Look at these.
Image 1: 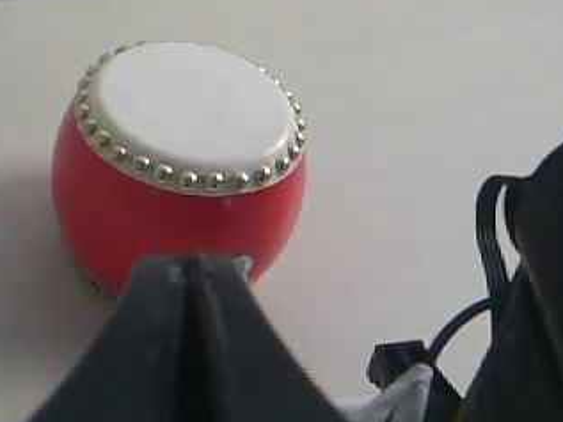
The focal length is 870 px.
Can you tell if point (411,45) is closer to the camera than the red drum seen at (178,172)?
no

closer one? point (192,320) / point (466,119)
point (192,320)

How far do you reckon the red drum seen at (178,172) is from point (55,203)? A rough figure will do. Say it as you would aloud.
nine centimetres

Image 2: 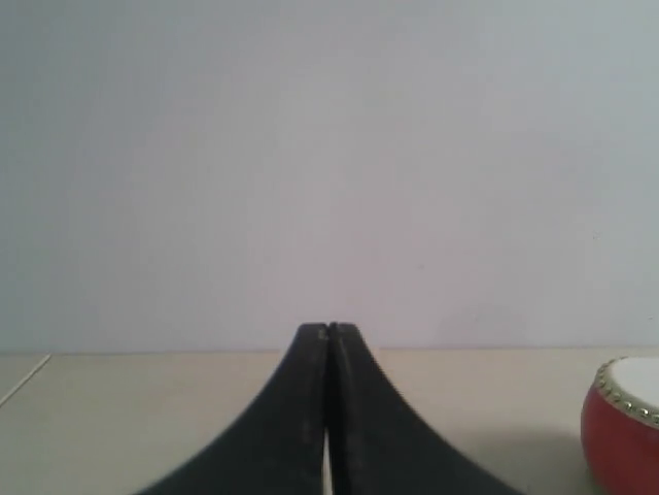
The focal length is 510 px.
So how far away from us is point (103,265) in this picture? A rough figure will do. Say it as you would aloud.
seventy centimetres

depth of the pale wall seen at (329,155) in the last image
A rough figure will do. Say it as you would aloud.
sixty-six centimetres

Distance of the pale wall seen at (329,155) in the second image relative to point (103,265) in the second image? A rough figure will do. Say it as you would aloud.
thirty-four centimetres

